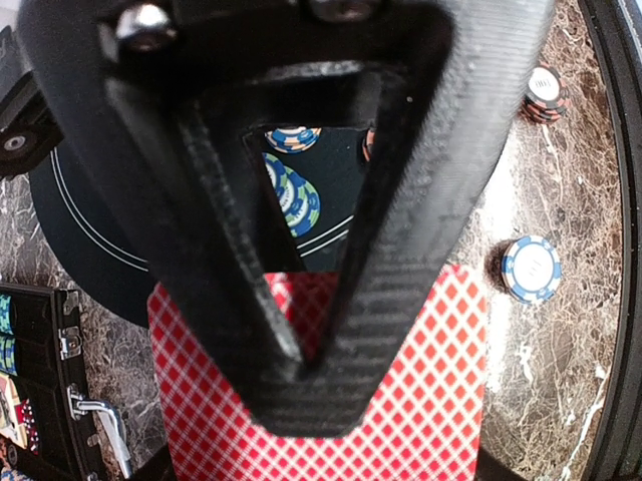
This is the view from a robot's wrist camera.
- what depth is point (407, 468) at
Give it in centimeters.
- approximately 5.0 centimeters
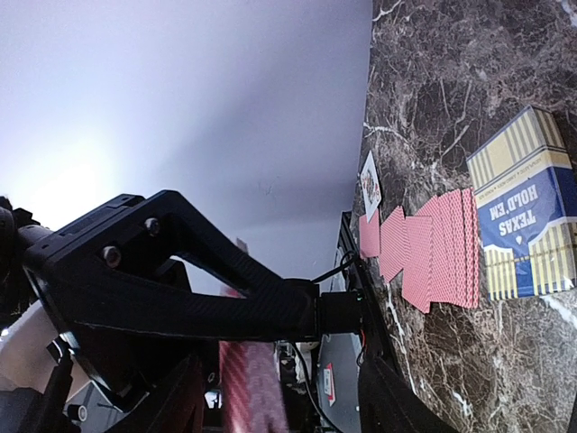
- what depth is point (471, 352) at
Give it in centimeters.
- approximately 18.2 centimeters
